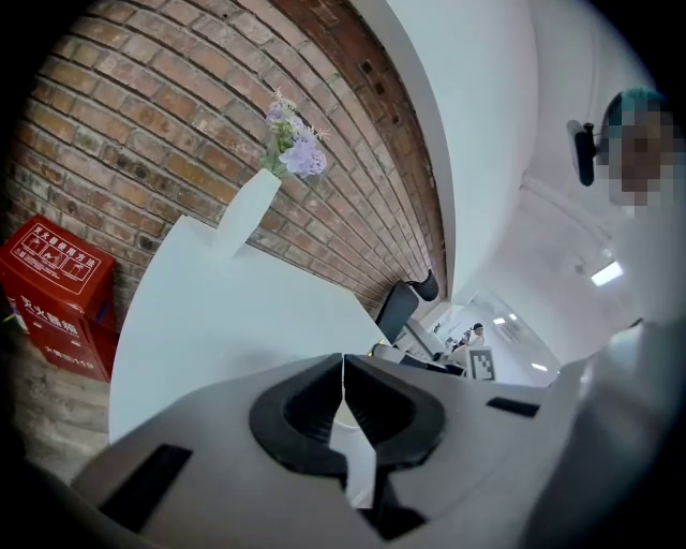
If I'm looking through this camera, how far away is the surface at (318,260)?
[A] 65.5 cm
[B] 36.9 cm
[A] 65.5 cm
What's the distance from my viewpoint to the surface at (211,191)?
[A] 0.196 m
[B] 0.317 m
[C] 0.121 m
[B] 0.317 m
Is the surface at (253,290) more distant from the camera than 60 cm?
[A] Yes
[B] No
[B] No
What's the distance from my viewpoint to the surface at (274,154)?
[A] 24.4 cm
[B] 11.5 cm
[A] 24.4 cm
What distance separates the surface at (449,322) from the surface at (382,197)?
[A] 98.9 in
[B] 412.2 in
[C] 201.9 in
[C] 201.9 in
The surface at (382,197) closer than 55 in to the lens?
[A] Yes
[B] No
[A] Yes
